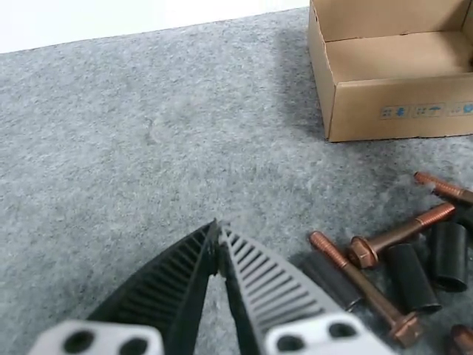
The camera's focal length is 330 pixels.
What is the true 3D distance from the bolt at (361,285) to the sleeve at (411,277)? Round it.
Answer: 1 inch
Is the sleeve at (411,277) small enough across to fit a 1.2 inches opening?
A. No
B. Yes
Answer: B. Yes
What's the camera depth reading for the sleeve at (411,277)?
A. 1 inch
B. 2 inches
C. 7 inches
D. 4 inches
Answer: C. 7 inches
